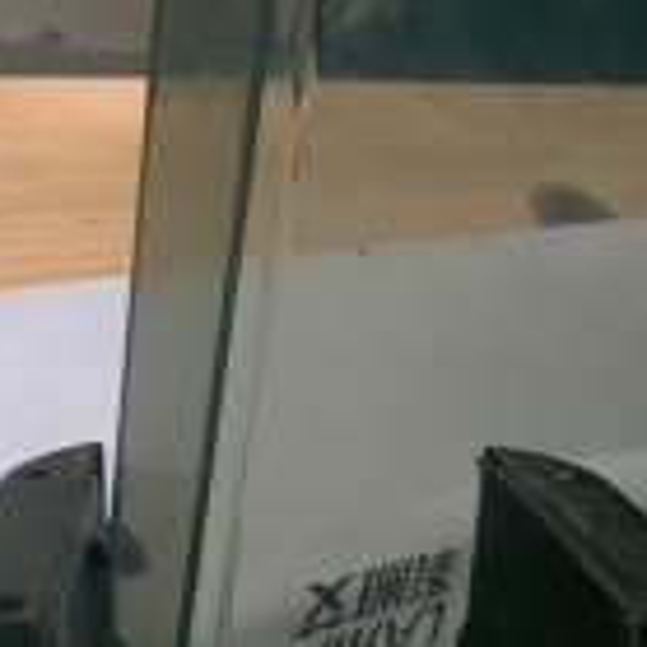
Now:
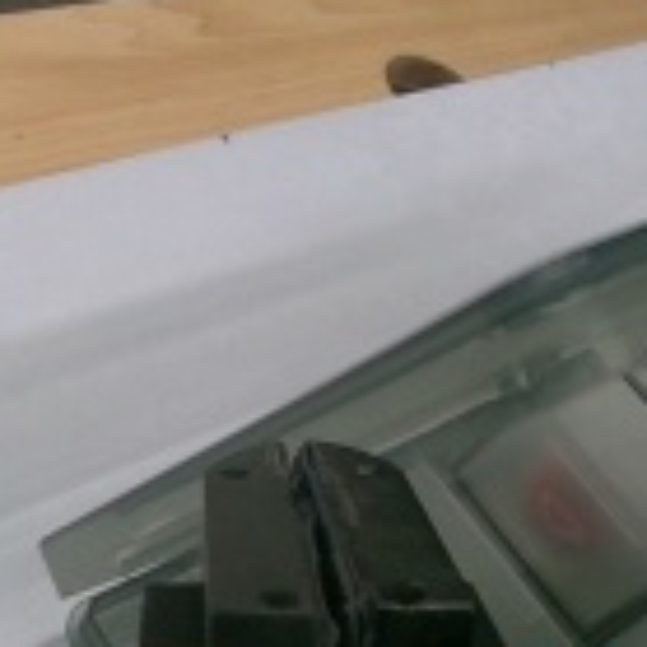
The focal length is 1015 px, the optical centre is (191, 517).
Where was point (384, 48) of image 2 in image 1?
[526, 173]
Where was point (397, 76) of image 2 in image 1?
[544, 206]
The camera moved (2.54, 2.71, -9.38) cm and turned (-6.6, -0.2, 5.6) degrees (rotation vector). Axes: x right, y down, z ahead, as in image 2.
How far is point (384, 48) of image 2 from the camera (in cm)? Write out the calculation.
Match in image 1: (526, 173)
Lens distortion: small
With the camera's turn undone = (526, 173) rotated by (6.6, 0.2, -5.6) degrees = (504, 3)
Parallax in x = 504 − 384 = 120 px
Pixels from centre = 504 − 191 = 313 px
Depth = (focal length × move right − pixels from centre × move ahead) ÷ parallax = (1015 × 2.54 − 313 × (-9.38)) ÷ 120 = (2578.1 − (-2935.94)) ÷ 120 = 5514.04 ÷ 120 = 46.0 cm
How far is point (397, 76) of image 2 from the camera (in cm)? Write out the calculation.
Match in image 1: (544, 206)
Lens distortion: small
With the camera's turn undone = (544, 206) rotated by (6.6, 0.2, -5.6) degrees = (525, 37)
Parallax in x = 525 − 397 = 128 px
Pixels from centre = 525 − 191 = 334 px
Depth = (focal length × move right − pixels from centre × move ahead) ÷ parallax = (1015 × 2.54 − 334 × (-9.38)) ÷ 128 = (2578.1 − (-3132.92)) ÷ 128 = 5711.02 ÷ 128 = 44.6 cm
